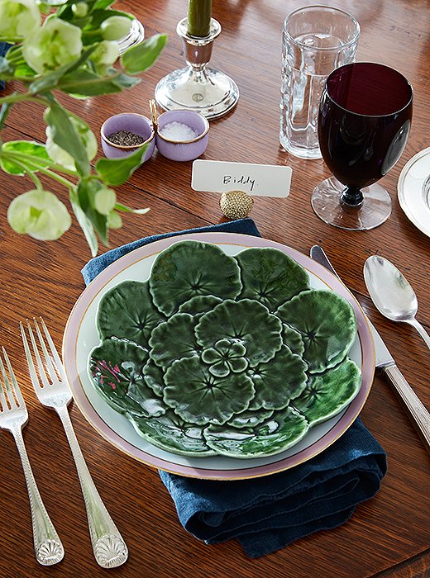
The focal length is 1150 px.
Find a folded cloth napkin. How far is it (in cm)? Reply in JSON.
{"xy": [280, 491], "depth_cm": 85.8}
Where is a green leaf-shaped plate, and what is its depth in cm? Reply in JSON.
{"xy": [224, 352], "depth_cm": 95.0}
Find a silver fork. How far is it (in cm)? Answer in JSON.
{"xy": [59, 401], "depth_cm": 92.6}
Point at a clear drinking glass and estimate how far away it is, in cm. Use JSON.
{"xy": [311, 70], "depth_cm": 115.7}
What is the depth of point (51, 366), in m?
0.948
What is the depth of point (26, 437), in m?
0.913
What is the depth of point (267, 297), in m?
0.971
